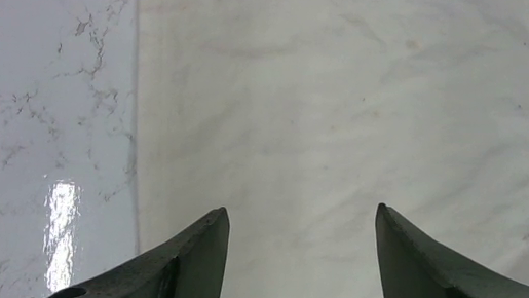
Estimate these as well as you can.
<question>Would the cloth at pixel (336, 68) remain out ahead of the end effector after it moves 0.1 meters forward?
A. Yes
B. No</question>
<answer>A</answer>
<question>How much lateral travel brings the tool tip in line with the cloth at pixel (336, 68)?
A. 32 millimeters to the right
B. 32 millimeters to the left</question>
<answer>A</answer>
